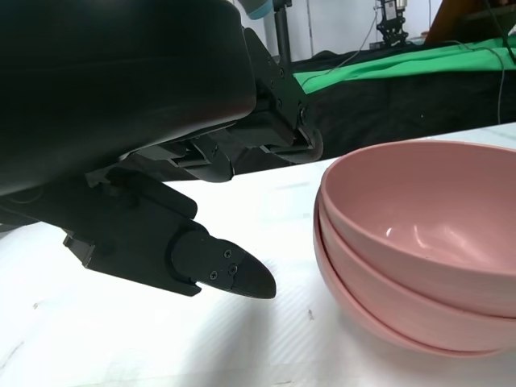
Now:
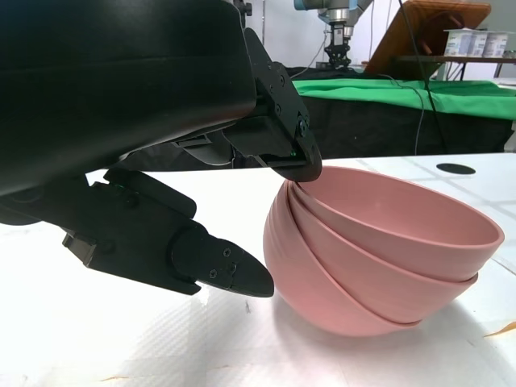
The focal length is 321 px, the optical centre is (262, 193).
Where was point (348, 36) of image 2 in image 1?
[402, 7]
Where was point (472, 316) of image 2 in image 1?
out of view
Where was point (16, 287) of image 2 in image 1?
[89, 302]
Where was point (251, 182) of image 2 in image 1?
[308, 178]
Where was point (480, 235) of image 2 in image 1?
out of view
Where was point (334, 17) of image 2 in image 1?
out of view
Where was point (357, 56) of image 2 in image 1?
[415, 27]
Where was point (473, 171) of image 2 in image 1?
out of view
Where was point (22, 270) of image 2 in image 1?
[94, 285]
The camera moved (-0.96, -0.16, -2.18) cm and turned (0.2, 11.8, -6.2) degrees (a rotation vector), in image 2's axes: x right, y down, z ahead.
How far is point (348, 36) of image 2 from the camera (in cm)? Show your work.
Match in image 1: (402, 7)
Lens distortion: small
Without the rotation = (402, 7) rotated by (-0.2, -11.8, 6.2) degrees = (346, 33)
Parallax in y = 33 - 36 = -3 px, too small to triangulate
Estimated depth ~ 117.6 cm
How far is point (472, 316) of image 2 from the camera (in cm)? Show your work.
Match in image 1: out of view, so can't triangulate
Estimated depth ~ 22.2 cm
